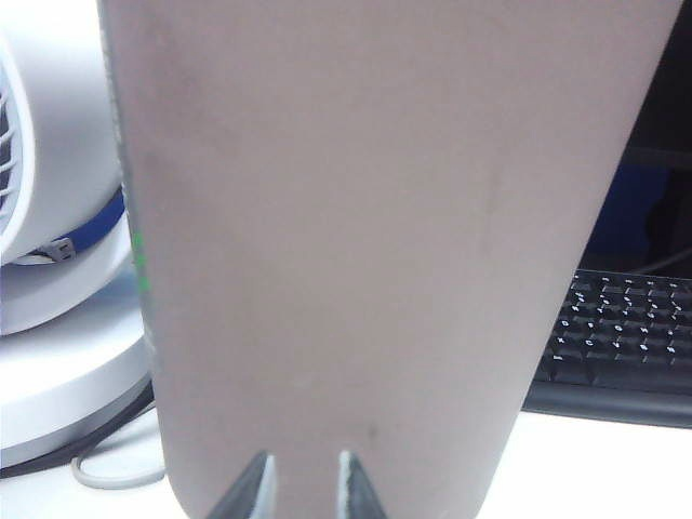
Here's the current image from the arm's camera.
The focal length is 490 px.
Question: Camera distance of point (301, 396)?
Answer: 14.2 cm

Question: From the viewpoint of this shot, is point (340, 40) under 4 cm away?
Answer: no

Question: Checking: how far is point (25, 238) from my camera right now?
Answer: 24.8 cm

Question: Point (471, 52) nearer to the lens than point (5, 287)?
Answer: yes

